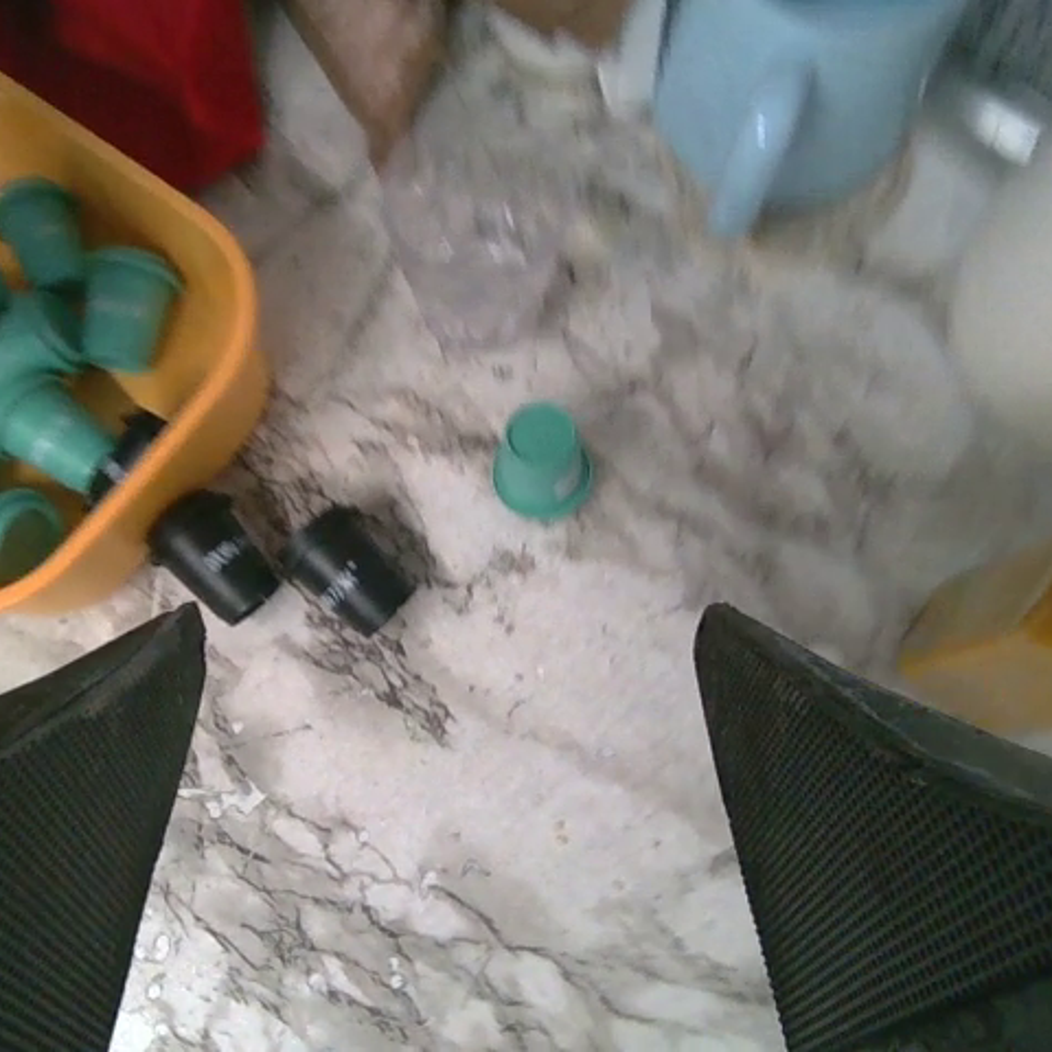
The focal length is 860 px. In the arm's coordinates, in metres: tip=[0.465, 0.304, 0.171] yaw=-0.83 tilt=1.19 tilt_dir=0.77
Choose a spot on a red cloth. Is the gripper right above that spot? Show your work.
Red cloth: pixel (147, 75)
Spot straight below the gripper: (482, 722)
Offset right in the picture ≈ -0.143 m
Offset up in the picture ≈ 0.276 m
Picture right, in the arm's axes = (cos(yaw), sin(yaw)) = (cos(-0.83), sin(-0.83)) = (0.675, -0.738)
Picture up, in the arm's axes = (-sin(yaw), cos(yaw)) = (0.738, 0.675)
Move = offset right * picture right + offset up * picture up = -0.143 * (0.675, -0.738) + 0.276 * (0.738, 0.675) = (0.107, 0.292) m
Target = tip + move = (0.465, 0.304) + (0.107, 0.292) = (0.572, 0.596) m
Length of the move = sqrt(0.107^2 + 0.292^2) = 0.311 m
Lined up (within 0.02 m)? 0.311 >= 0.02, so no
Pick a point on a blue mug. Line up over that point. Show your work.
Blue mug: pixel (787, 99)
Spot straight below the gripper: (482, 722)
Offset right in the picture ≈ 0.104 m
Offset up in the picture ≈ 0.184 m
Picture right, in the arm's axes = (cos(yaw), sin(yaw)) = (cos(-0.83), sin(-0.83)) = (0.675, -0.738)
Picture up, in the arm's axes = (-sin(yaw), cos(yaw)) = (0.738, 0.675)
Move = offset right * picture right + offset up * picture up = 0.104 * (0.675, -0.738) + 0.184 * (0.738, 0.675) = (0.206, 0.047) m
Target = tip + move = (0.465, 0.304) + (0.206, 0.047) = (0.671, 0.351) m
Length of the move = sqrt(0.206^2 + 0.047^2) = 0.211 m
Lined up to begin with (within 0.02 m)? 0.211 >= 0.02, so no
